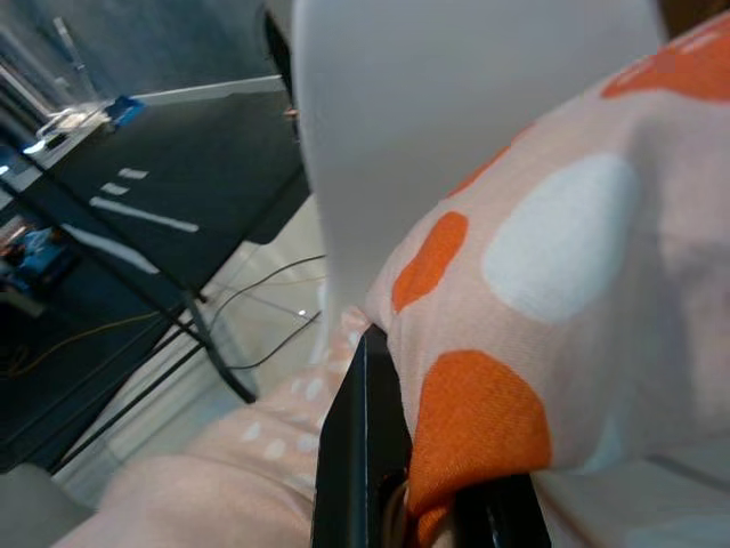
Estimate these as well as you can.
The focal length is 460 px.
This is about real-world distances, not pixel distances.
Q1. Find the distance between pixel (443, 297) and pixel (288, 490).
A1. Estimated: 7 centimeters.

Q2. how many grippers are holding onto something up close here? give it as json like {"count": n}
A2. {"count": 1}

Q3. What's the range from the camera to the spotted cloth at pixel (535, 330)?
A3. The spotted cloth at pixel (535, 330) sits about 6 centimeters away.

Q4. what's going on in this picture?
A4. a black gripper is pinching a pale pink fabric with orange and white spots, with a dark mat, black metal bars and some cables in the background.

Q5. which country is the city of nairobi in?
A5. kenya

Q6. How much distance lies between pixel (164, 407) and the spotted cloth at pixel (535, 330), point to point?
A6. Roughly 144 centimeters in a straight line.

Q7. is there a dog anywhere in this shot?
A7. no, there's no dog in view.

